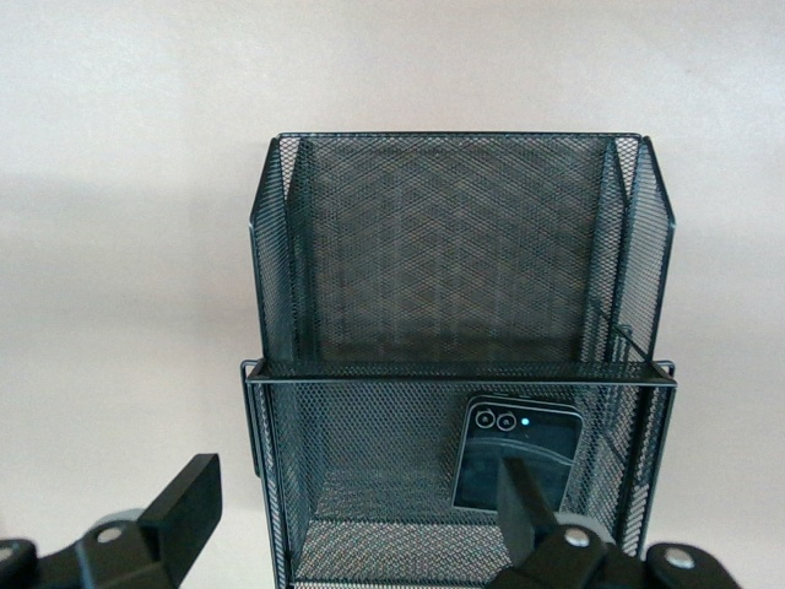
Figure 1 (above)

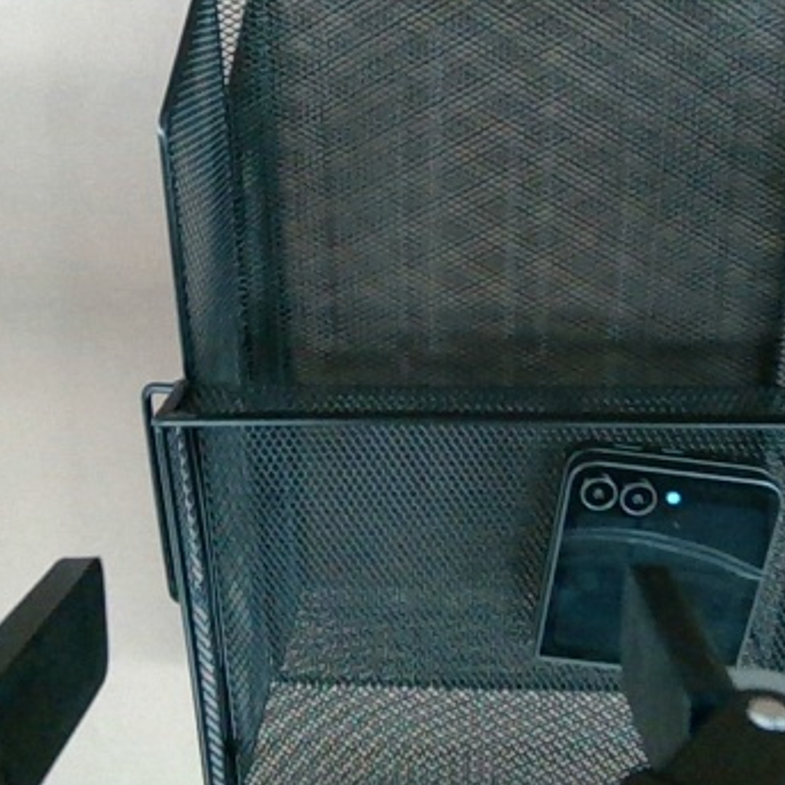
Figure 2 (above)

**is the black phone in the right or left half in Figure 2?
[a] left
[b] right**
b

